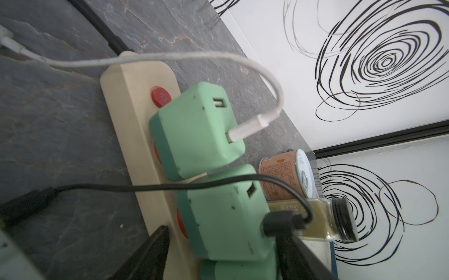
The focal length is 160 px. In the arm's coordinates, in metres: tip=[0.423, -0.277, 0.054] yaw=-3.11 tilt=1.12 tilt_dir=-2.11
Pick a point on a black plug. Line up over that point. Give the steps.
Black plug: pixel (281, 222)
Where the gripper would land: (223, 230)
Offset right in the picture ≈ -0.002 m
Offset up in the picture ≈ 0.005 m
Picture right, in the arm's axes = (cos(yaw), sin(yaw)) = (cos(-3.11), sin(-3.11)) = (-1.000, -0.032)
Picture up, in the arm's axes = (-sin(yaw), cos(yaw)) = (0.032, -1.000)
Move = offset right × picture right + offset up × picture up = -0.002 × (-1.000, -0.032) + 0.005 × (0.032, -1.000) = (0.002, -0.005) m
Target = tip + move = (0.423, -0.277) + (0.002, -0.005) = (0.425, -0.282) m
Length of the move = √(0.002² + (-0.005)²) = 0.005 m
Lined up before moving (within 0.02 m)? 0.005 < 0.02, so yes
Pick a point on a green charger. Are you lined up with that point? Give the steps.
Green charger: pixel (219, 218)
Where the gripper would land: (223, 230)
Offset right in the picture ≈ -0.019 m
Offset up in the picture ≈ 0.007 m
Picture right, in the arm's axes = (cos(yaw), sin(yaw)) = (cos(-3.11), sin(-3.11)) = (-1.000, -0.032)
Picture up, in the arm's axes = (-sin(yaw), cos(yaw)) = (0.032, -1.000)
Move = offset right × picture right + offset up × picture up = -0.019 × (-1.000, -0.032) + 0.007 × (0.032, -1.000) = (0.019, -0.006) m
Target = tip + move = (0.423, -0.277) + (0.019, -0.006) = (0.442, -0.283) m
Length of the move = √(0.019² + (-0.006)²) = 0.01992 m
Lined up (within 0.02 m)? 0.01992 < 0.02, so yes
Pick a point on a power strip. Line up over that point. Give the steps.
Power strip: pixel (131, 96)
Where the gripper would land: (223, 230)
Offset right in the picture ≈ -0.059 m
Offset up in the picture ≈ 0.070 m
Picture right, in the arm's axes = (cos(yaw), sin(yaw)) = (cos(-3.11), sin(-3.11)) = (-1.000, -0.032)
Picture up, in the arm's axes = (-sin(yaw), cos(yaw)) = (0.032, -1.000)
Move = offset right × picture right + offset up × picture up = -0.059 × (-1.000, -0.032) + 0.070 × (0.032, -1.000) = (0.061, -0.068) m
Target = tip + move = (0.423, -0.277) + (0.061, -0.068) = (0.484, -0.345) m
Length of the move = √(0.061² + (-0.068)²) = 0.091 m
Lined up before moving (within 0.02 m)? 0.091 ≥ 0.02, so no
